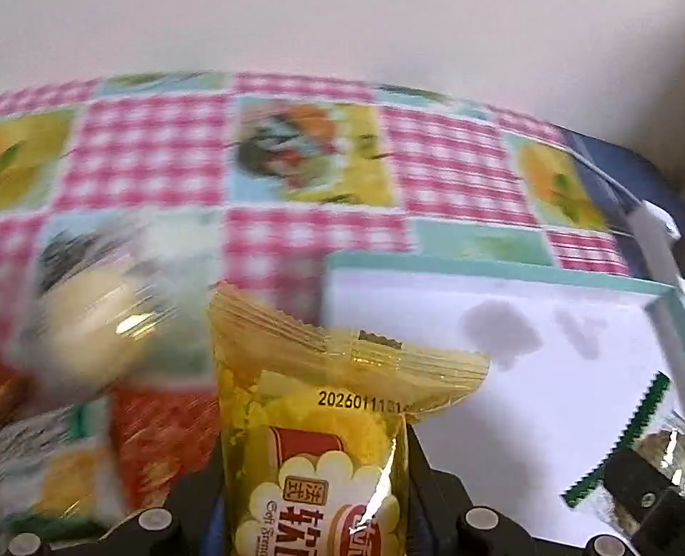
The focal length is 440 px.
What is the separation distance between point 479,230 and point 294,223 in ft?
0.45

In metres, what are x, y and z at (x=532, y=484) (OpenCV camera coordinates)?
(0.106, 0.109, 0.205)

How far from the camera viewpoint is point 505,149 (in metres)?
0.39

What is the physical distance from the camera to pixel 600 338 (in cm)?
27.8

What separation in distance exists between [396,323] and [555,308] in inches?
4.91

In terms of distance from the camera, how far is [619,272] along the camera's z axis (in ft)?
1.09

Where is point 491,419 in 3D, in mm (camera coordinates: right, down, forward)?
(83, 76, 224)

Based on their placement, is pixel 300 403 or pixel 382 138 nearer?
pixel 300 403

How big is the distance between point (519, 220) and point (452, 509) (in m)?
0.30

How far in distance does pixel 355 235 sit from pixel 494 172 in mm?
163

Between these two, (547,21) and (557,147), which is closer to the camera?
(547,21)

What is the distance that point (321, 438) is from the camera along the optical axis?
91mm

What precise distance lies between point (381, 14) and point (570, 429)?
36.2 cm

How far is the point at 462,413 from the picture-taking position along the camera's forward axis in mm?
224

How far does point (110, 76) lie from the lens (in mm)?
342

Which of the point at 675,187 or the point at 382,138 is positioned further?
the point at 675,187

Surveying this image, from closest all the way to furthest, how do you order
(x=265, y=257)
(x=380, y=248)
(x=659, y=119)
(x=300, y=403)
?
(x=300, y=403)
(x=265, y=257)
(x=380, y=248)
(x=659, y=119)

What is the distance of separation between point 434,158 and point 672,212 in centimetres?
36.0

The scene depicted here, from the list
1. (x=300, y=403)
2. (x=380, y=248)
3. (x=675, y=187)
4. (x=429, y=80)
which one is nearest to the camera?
(x=300, y=403)

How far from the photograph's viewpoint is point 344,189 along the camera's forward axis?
311mm

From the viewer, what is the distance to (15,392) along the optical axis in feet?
0.55

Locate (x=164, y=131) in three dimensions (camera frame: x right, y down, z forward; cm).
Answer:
(-13.5, -11.7, 30.8)

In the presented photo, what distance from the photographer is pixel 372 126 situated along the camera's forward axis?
1.157 feet
